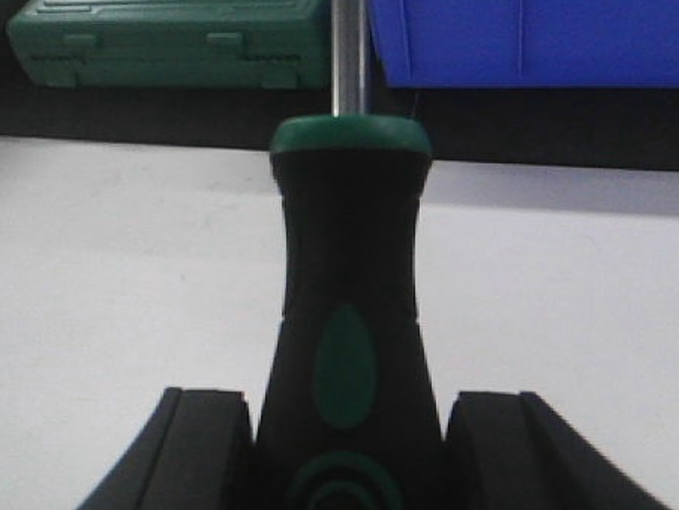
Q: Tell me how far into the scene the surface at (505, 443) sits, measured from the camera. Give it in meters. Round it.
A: 0.09 meters
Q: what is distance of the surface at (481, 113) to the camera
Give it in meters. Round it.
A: 0.68 meters
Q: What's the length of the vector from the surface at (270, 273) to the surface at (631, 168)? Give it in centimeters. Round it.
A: 32 centimeters
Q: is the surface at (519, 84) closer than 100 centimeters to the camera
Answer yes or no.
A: yes
